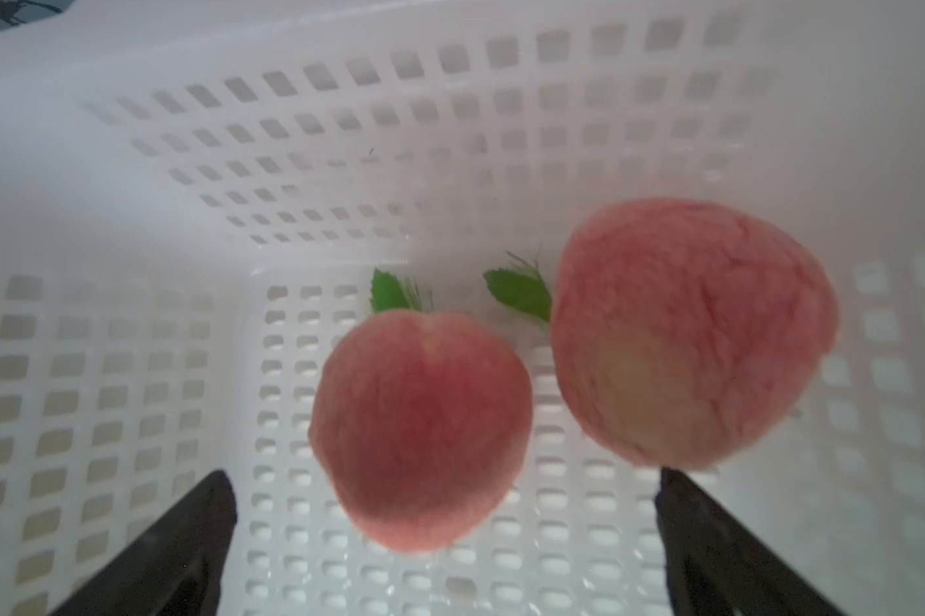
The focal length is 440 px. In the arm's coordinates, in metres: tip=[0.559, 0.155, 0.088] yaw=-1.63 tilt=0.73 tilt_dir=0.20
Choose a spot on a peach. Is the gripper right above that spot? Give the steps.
Peach: pixel (421, 432)
Spot straight below the gripper: (448, 488)
Gap right in the image ≈ -0.006 m
Gap up in the image ≈ 0.012 m
Image right, in the arm's axes = (cos(yaw), sin(yaw)) = (cos(-1.63), sin(-1.63)) = (-0.059, -0.998)
Image up, in the arm's axes = (-sin(yaw), cos(yaw)) = (0.998, -0.059)
Move = gap right × image right + gap up × image up = -0.006 × (-0.059, -0.998) + 0.012 × (0.998, -0.059) = (0.012, 0.005) m
New position = tip + move = (0.559, 0.155) + (0.012, 0.005) = (0.571, 0.160) m
Length of the move = √(0.012² + 0.005²) = 0.013 m
Lined up (within 0.02 m)? 0.013 < 0.02, so yes
